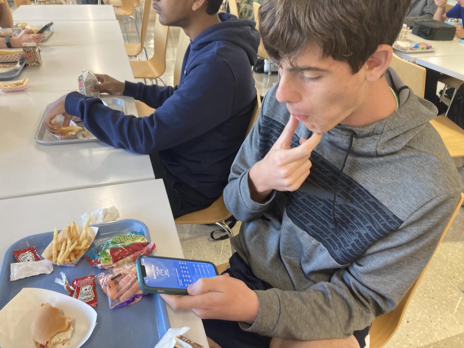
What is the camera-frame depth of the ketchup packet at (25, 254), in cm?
69.3
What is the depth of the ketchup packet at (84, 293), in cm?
63.9
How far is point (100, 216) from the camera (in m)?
0.790
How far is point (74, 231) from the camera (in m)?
0.713
